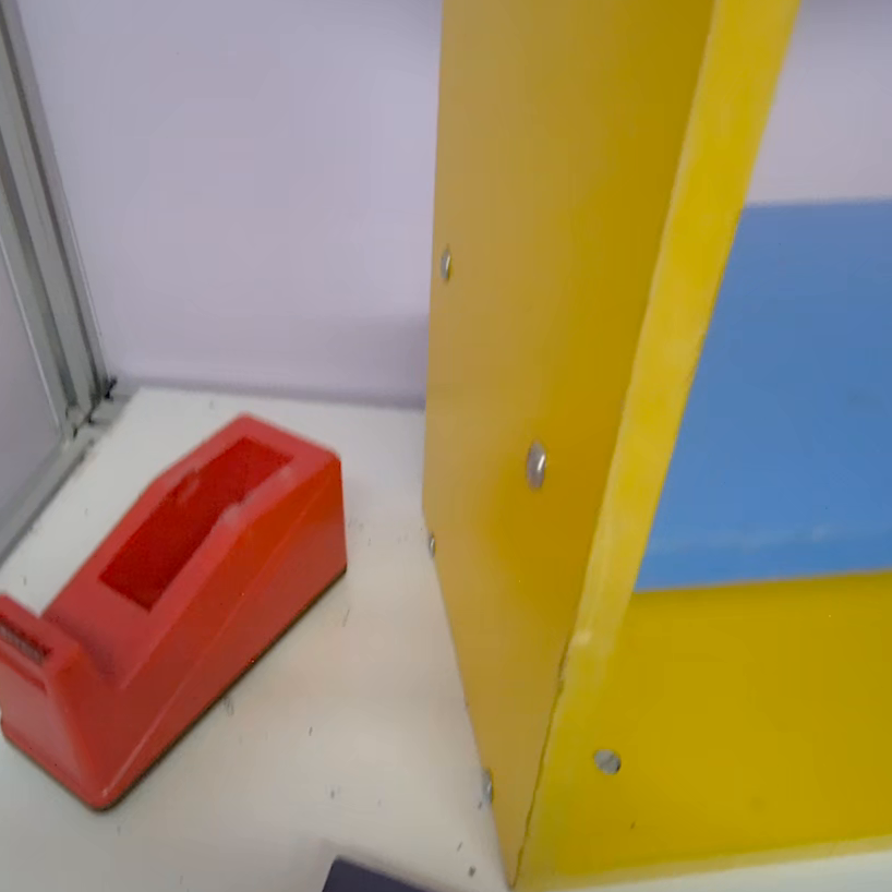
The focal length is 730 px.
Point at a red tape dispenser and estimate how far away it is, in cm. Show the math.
Location: (223, 552)
Edge pixels: (109, 535), (244, 670)
Size in pixels = √((244 - 109)² + (670 - 535)²) = 191 px
Physical size ≈ 7.6 cm
Distance from the camera = focal length · physical size / size in pixels = 730 · 7.6 / 191 = 29.0 cm
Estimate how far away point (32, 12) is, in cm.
41.4
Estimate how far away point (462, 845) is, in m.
0.264
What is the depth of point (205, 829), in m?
0.272
